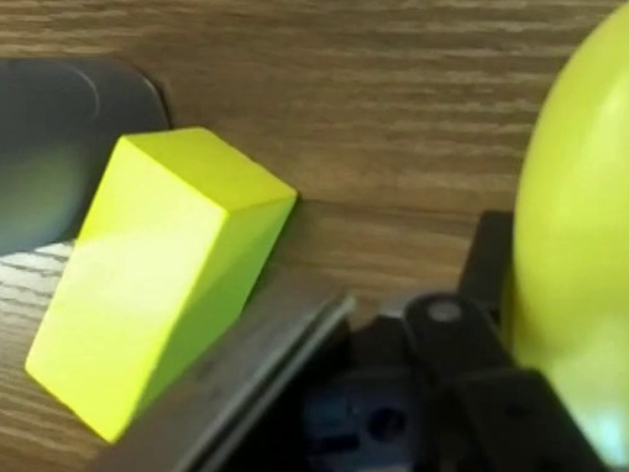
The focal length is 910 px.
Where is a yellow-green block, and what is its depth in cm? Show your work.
Pixel: (188, 214)
Edges: (83, 419), (222, 141)
Span in pixels = √((222 - 83)² + (419 - 141)²) = 311 px
Physical span ≈ 6.8 cm
Distance from the camera = focal length × physical span / span in pixels = 910 × 6.8 / 311 = 19.9 cm
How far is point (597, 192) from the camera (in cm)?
13.8
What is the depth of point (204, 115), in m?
0.220
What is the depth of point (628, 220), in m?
0.138
